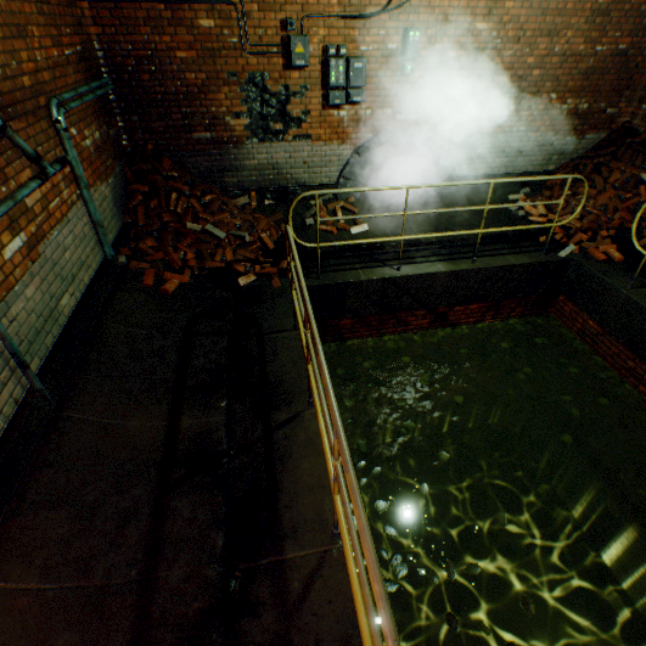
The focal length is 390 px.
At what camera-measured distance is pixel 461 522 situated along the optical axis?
7.83 meters

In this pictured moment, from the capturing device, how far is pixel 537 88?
265 inches

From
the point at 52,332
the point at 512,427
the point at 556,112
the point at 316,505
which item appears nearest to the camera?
the point at 316,505

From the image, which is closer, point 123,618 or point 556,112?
point 123,618

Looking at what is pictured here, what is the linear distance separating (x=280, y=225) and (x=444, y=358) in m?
3.85

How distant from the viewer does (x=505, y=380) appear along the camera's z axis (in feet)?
26.1

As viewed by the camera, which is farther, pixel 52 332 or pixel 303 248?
pixel 303 248

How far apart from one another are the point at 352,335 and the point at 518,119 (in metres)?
5.11

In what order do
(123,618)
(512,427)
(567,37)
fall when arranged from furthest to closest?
(512,427), (567,37), (123,618)

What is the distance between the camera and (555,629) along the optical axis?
6248 millimetres

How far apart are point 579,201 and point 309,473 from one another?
23.6ft

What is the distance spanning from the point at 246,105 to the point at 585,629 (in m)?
9.99

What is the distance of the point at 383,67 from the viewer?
6.17 metres

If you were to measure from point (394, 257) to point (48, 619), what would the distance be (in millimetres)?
5587

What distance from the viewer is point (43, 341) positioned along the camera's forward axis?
347cm

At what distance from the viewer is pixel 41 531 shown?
2.63 metres

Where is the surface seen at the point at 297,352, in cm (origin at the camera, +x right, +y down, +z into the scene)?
(-28, 33, 452)

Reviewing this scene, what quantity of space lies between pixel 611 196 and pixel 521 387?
408 centimetres

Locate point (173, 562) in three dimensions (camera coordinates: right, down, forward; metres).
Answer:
(-0.99, 1.60, 2.68)

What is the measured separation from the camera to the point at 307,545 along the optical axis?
9.37 feet

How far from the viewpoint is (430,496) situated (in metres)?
8.06

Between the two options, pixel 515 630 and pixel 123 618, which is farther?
pixel 515 630

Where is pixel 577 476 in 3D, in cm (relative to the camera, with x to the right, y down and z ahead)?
(461, 276, 688)
